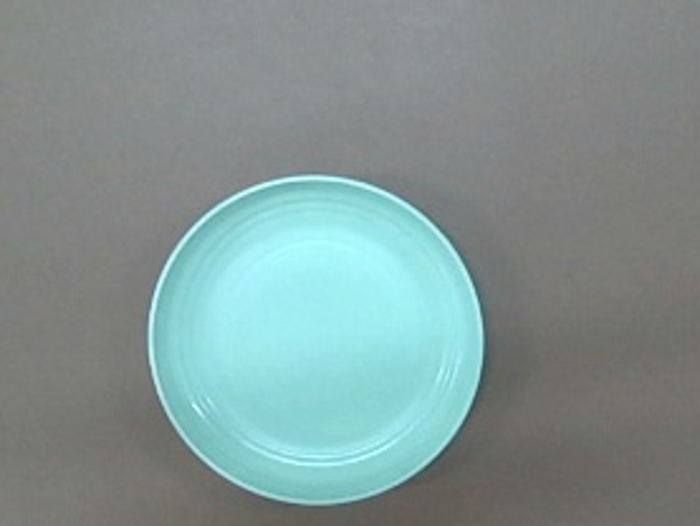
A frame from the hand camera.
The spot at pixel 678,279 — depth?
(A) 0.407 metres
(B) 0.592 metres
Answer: B
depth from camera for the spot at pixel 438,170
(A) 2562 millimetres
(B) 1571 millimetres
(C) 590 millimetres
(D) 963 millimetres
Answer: C
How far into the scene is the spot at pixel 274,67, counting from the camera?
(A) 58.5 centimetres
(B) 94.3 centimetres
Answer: A
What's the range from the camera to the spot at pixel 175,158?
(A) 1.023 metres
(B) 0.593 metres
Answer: B
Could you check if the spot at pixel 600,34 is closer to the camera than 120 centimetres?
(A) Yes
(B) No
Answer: A
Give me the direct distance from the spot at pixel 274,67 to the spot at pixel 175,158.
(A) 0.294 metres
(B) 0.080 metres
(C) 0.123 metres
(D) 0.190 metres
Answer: B
